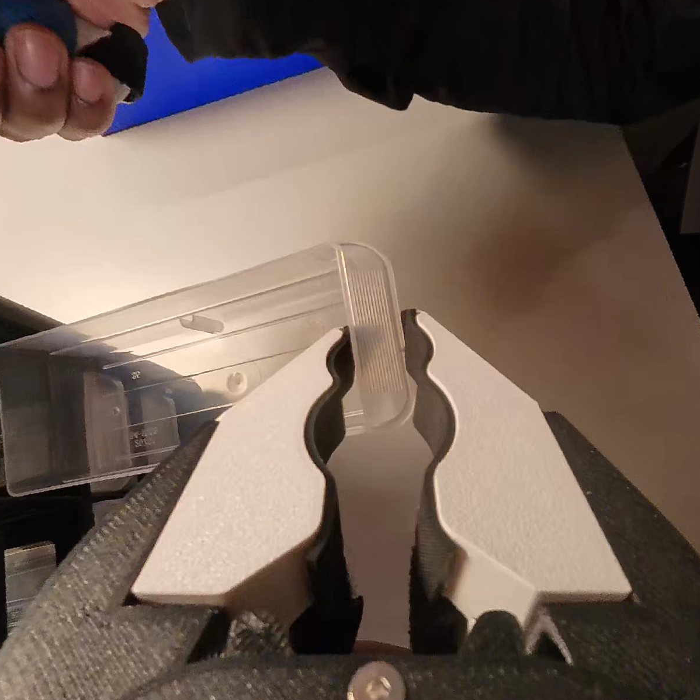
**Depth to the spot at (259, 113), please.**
38.5 cm

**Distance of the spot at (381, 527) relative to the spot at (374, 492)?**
2.1 cm

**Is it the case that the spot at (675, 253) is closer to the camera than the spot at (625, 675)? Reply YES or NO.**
NO

